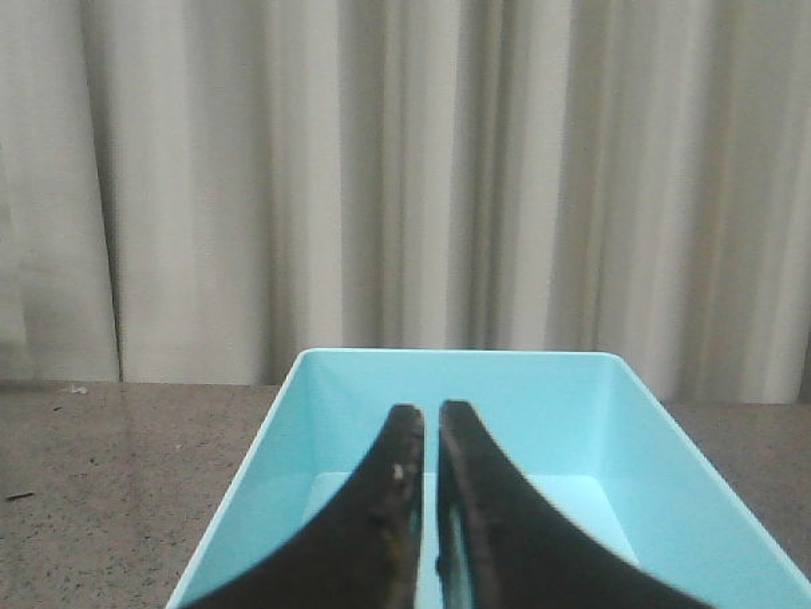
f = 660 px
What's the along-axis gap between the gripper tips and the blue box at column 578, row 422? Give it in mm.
Still 338 millimeters.
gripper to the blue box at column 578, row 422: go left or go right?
Right, no doubt.
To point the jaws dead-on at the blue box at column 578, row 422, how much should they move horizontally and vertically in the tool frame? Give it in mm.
It's 119 millimeters right and 195 millimeters down.
